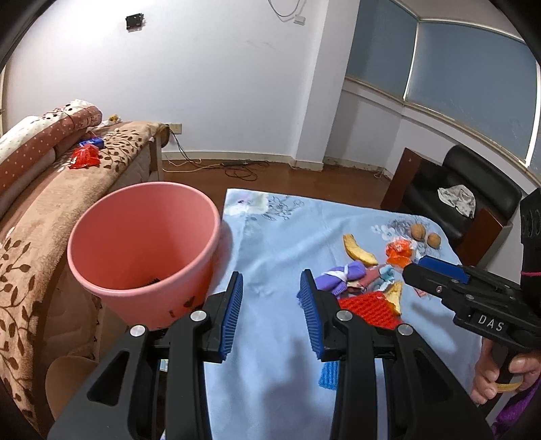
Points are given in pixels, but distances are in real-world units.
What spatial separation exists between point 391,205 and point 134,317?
5.210 feet

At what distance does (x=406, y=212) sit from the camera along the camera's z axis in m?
1.206

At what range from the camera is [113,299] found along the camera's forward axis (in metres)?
0.150

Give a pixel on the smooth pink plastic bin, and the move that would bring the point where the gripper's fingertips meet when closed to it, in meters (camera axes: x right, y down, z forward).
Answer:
(142, 244), offset (-0.241, 0.004, 0.207)

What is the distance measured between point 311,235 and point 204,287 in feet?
0.599

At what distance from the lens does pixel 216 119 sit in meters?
1.493

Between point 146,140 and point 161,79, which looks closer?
point 146,140

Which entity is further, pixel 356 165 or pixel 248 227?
pixel 356 165

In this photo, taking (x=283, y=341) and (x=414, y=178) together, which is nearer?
(x=283, y=341)

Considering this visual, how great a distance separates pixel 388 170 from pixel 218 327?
106.28 inches

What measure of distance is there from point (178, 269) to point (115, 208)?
188mm

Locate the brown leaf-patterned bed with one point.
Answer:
[41,203]

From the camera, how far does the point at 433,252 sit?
13.76 inches

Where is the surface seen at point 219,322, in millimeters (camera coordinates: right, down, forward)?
(-21, 41, 77)

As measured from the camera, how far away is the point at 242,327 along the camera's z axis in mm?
191

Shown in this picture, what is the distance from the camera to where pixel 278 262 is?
0.894ft

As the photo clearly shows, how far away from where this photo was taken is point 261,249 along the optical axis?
11.18 inches

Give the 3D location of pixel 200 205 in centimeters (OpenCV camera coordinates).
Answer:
(-10.7, -2.6, 30.2)

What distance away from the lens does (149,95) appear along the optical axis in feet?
3.928
